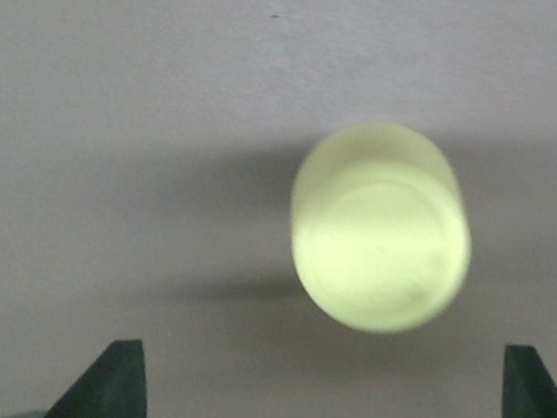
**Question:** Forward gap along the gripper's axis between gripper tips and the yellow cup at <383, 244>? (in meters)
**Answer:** Estimated 0.036 meters.

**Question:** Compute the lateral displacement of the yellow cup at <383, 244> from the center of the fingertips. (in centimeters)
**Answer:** 1.5 centimeters right to line up with the yellow cup at <383, 244>.

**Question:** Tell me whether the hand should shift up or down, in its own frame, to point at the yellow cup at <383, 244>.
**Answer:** To aim directly at the yellow cup at <383, 244>, the end effector must shift, in its own frame, up.

